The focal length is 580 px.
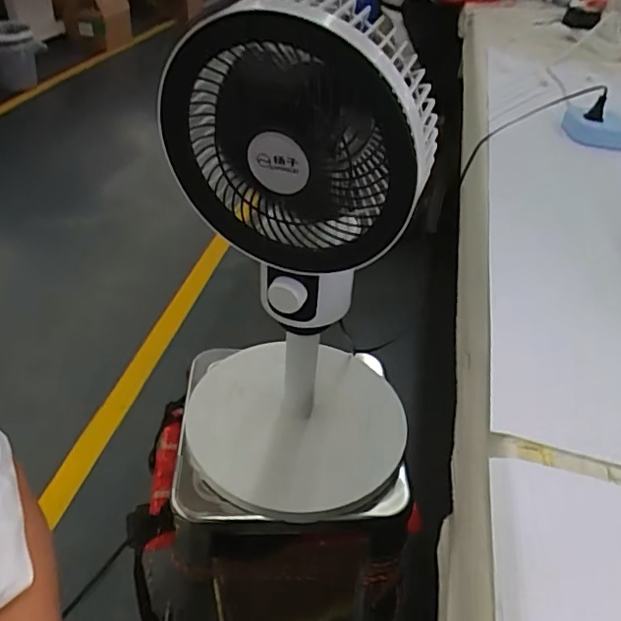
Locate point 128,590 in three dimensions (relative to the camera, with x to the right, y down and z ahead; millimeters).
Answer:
(-312, 478, 991)

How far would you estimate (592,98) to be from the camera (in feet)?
2.739

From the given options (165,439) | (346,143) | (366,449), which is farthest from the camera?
(165,439)

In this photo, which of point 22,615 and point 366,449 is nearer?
point 22,615

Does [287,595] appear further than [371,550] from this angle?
Yes

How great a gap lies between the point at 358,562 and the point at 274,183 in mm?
508

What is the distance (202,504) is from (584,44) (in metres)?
1.130

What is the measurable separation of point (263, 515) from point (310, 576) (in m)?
0.155

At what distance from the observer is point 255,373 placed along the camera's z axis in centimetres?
77.2

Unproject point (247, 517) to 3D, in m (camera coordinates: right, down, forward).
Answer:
(-0.071, 0.231, 0.648)

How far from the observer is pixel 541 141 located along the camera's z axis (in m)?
0.888

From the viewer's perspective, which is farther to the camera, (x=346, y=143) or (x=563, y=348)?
(x=563, y=348)

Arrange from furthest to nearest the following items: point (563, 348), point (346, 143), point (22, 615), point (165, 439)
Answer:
point (563, 348) > point (165, 439) > point (346, 143) > point (22, 615)

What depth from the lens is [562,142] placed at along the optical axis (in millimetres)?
889

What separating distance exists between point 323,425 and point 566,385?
0.631m

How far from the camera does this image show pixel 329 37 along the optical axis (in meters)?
0.392

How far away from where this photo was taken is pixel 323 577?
0.740 m

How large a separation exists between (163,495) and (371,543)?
28.4 cm

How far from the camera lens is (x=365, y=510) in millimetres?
659

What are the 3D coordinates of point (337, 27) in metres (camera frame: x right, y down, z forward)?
(0.017, -0.181, 0.369)

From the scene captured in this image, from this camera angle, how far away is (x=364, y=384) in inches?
31.23

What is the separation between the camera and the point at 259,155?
17.48 inches

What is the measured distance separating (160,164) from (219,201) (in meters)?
2.258
